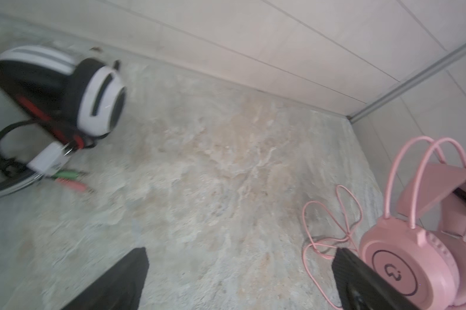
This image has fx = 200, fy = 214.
1. If this camera image were flipped horizontally once, which side of the ear cup at (402, 262) would the white-and-black headphones at (97, 100) be on: right or left?
A) right
B) left
A
2. Imagine showing someone this image flipped left-to-right; which object would they see farther left, the ear cup at (402, 262) or the white-and-black headphones at (97, 100)?
A) the ear cup
B) the white-and-black headphones
A
